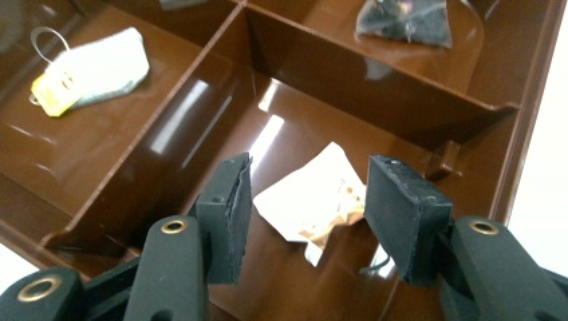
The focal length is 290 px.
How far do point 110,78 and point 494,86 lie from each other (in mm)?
202

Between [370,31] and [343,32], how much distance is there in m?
0.017

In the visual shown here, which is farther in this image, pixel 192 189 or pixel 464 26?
pixel 464 26

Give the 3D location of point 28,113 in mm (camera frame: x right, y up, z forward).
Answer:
(-146, 27, 165)

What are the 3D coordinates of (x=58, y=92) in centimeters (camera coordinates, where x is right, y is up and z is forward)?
(-12.7, 3.8, 16.3)

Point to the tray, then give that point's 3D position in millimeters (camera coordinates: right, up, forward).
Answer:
(515,161), at (80, 0, 99)

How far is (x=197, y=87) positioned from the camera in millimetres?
129

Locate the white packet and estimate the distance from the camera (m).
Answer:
(312,201), 0.137 m

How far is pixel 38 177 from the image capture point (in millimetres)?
154

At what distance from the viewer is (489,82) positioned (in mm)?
145

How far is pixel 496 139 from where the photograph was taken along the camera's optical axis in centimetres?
11.3

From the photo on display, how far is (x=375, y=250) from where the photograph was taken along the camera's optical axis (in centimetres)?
14.3

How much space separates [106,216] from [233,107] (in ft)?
0.276

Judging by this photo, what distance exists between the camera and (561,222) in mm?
152

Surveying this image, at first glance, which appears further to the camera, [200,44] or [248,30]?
[200,44]

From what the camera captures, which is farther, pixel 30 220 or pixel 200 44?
pixel 200 44

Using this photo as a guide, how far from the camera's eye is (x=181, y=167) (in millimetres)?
148

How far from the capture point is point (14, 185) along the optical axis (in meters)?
0.146

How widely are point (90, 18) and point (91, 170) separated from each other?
106 mm
